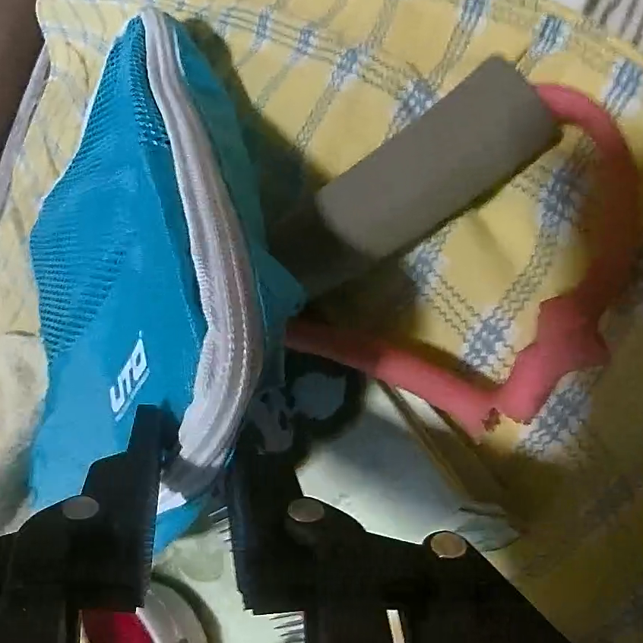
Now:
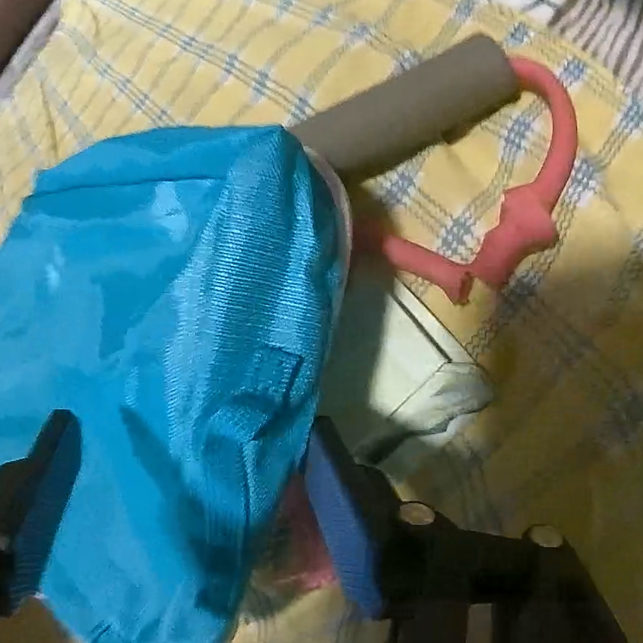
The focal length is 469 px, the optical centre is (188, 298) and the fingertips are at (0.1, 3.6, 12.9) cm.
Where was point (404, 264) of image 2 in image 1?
[418, 392]
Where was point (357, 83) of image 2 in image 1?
[352, 149]
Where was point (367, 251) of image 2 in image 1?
[375, 371]
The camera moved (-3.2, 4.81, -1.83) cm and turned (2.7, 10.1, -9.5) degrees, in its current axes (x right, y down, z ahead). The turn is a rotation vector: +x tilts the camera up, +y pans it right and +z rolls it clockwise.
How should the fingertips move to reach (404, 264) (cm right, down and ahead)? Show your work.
Match in image 1: (418, 392)
Lens distortion: too large to triangulate
Depth by eye ≈ 13.5 cm
Right of the camera ≈ 6.7 cm
Down from the camera ≈ -1.0 cm
Offset = (right, down, depth) − fingertips = (6.7, -1.0, 13.5) − (0.1, 3.6, 12.9) = (6.6, -4.6, 0.6) cm
Between the fingers? no
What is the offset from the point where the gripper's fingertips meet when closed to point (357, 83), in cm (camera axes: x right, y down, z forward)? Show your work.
Match in image 1: (352, 149)
Lens distortion: too large to triangulate
Depth by eye ≈ 16.2 cm
Right of the camera ≈ 6.7 cm
Down from the camera ≈ -8.4 cm
Offset = (right, down, depth) − fingertips = (6.7, -8.4, 16.2) − (0.1, 3.6, 12.9) = (6.6, -12.0, 3.3) cm
Between the fingers? no
